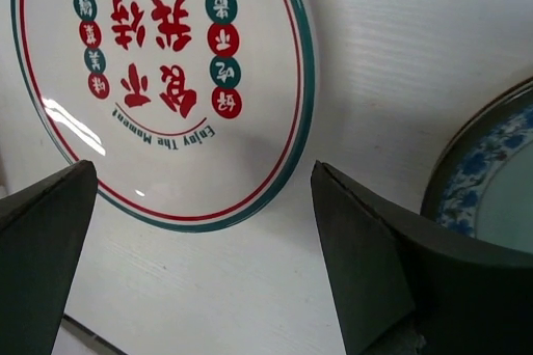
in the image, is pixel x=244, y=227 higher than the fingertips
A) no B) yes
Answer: A)
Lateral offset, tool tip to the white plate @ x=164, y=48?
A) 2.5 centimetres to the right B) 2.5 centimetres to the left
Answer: B)
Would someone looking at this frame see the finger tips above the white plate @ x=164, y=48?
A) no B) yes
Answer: A)
